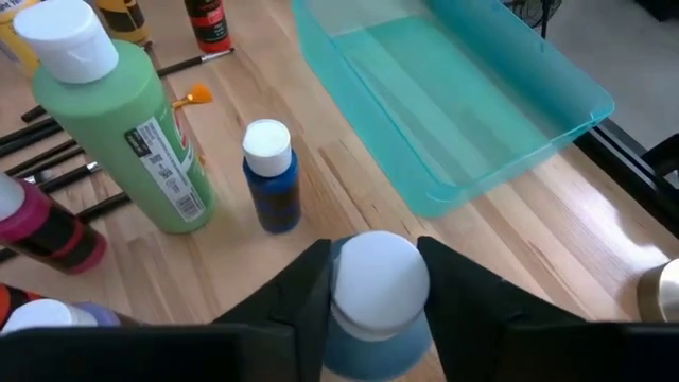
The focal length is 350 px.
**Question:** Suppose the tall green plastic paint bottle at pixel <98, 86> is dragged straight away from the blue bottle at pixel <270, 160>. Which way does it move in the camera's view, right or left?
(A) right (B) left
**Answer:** B

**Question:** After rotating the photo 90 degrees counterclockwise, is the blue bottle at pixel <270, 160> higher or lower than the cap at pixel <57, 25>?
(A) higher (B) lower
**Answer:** A

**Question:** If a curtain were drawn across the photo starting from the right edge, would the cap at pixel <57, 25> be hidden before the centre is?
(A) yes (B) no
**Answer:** B

